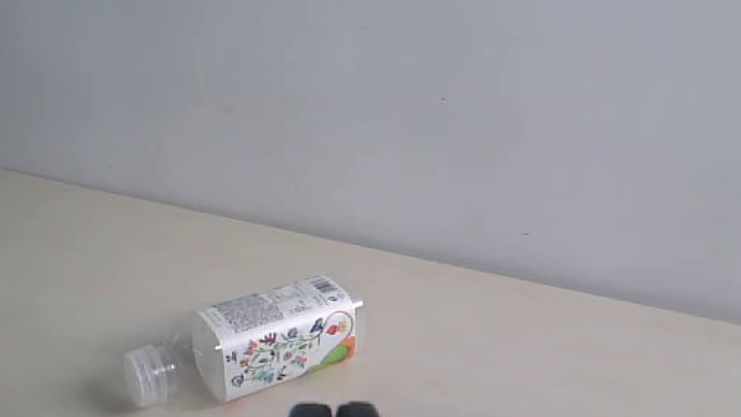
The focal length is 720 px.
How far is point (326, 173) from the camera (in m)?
0.768
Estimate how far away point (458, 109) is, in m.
0.674
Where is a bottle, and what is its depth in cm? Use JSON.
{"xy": [258, 341], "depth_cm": 51.7}
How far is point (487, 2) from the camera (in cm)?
62.1
